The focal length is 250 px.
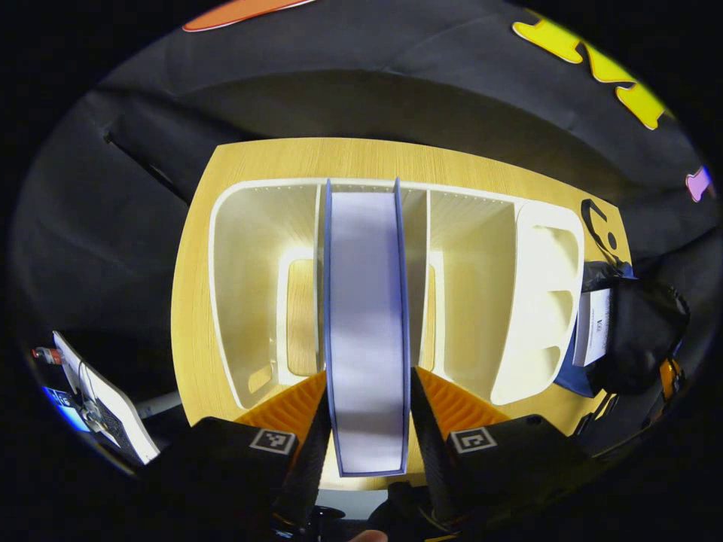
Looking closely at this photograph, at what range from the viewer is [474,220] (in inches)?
8.30

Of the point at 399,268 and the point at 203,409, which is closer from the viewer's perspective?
the point at 399,268

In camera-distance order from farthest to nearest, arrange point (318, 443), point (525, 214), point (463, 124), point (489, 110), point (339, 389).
point (463, 124), point (489, 110), point (525, 214), point (339, 389), point (318, 443)

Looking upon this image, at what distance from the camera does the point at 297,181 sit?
0.533 feet

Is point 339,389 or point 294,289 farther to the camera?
point 294,289

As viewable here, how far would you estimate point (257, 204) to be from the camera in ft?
0.606

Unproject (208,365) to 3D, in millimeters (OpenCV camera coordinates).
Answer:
(-239, 162, 285)

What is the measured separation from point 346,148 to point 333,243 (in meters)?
0.331

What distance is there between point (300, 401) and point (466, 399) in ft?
0.276

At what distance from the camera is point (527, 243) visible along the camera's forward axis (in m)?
0.171

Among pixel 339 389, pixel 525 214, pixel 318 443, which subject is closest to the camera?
pixel 318 443

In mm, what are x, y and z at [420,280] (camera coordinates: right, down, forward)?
(45, 8, 177)

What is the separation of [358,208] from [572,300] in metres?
0.223

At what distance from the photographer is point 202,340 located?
0.292 m

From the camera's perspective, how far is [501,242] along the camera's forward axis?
18.7 cm

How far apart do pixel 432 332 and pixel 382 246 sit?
245 millimetres

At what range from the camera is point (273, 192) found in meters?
0.172

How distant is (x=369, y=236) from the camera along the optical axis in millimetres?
121

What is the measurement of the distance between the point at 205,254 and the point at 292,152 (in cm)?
24.2

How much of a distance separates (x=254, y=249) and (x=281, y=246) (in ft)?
0.220

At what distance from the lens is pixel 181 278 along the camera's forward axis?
307 mm

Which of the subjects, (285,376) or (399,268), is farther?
(285,376)

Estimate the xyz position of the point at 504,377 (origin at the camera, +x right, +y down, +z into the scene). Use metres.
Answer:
(0.134, 0.115, 0.175)
